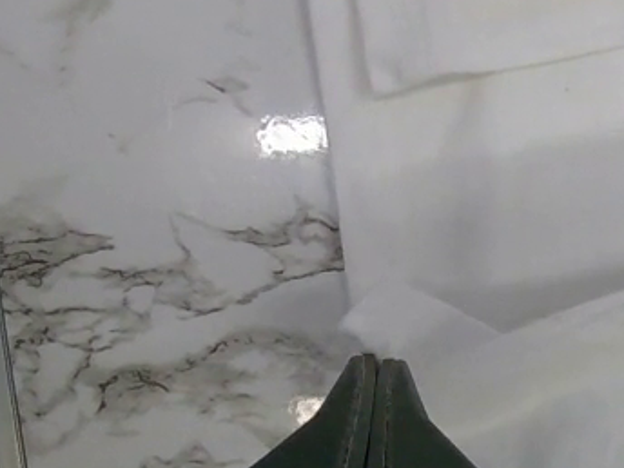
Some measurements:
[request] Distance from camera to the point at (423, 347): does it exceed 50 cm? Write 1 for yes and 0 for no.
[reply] 0
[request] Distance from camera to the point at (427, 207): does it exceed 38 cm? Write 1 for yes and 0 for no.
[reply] 0
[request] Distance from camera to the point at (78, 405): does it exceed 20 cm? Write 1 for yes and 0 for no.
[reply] 1
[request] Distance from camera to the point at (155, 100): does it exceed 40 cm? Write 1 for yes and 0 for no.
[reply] 0
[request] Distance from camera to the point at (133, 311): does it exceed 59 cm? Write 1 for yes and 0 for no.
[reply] 0
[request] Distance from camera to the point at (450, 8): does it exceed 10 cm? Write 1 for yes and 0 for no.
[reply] 1
